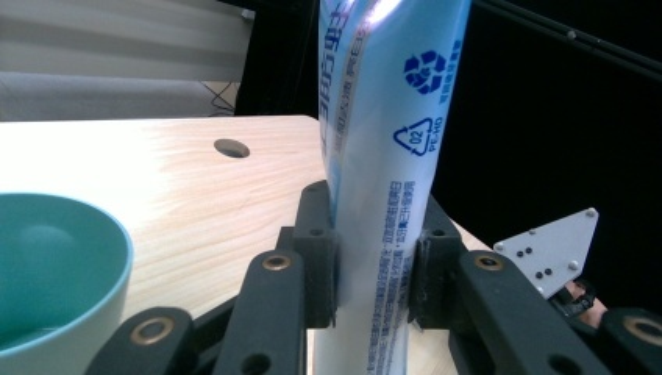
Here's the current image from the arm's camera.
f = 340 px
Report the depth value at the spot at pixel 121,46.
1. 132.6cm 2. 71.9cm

1. 132.6cm

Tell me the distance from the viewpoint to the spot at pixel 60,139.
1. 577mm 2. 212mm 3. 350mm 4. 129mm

3. 350mm

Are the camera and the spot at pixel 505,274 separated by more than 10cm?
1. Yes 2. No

2. No

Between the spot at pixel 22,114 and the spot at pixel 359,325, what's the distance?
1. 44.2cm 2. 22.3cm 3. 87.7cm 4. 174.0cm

4. 174.0cm

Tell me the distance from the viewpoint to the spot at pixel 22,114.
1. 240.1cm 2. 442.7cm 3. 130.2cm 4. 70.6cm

3. 130.2cm

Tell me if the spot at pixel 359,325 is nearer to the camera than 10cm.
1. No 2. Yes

2. Yes

